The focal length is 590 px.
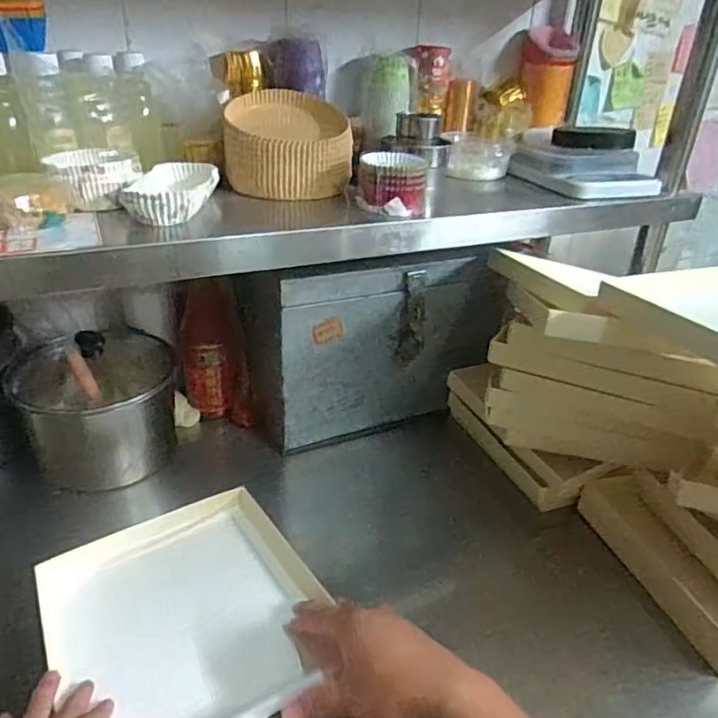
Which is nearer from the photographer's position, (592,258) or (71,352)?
(71,352)

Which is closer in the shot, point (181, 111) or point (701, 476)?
point (701, 476)

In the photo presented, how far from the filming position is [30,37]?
1.983ft

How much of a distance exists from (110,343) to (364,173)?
42.0 centimetres

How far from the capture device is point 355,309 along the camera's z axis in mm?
724

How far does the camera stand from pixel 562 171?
774mm

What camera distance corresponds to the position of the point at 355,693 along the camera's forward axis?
459 mm

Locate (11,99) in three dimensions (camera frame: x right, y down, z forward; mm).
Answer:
(-356, -266, 607)

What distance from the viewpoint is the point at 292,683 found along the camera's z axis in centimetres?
51.1

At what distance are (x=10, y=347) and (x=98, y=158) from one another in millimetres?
301

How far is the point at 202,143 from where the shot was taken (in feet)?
2.419

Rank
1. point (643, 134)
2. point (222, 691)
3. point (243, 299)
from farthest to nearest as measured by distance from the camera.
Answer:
point (643, 134)
point (243, 299)
point (222, 691)

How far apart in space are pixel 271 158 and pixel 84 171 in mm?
192

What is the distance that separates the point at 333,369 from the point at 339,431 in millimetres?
101

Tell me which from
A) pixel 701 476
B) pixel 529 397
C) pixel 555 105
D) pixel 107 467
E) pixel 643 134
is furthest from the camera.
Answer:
pixel 643 134

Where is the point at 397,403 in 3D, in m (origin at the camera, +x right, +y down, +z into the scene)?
(0.054, 0.063, 0.832)

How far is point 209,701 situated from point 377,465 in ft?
1.302

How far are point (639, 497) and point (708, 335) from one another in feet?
0.856

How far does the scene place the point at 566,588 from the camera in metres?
0.625

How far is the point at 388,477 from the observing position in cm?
83.5

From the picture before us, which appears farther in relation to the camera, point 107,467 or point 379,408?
point 379,408

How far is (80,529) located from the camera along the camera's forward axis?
726mm

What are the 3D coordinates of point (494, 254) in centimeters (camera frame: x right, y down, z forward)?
(17.4, -13.4, 75.8)
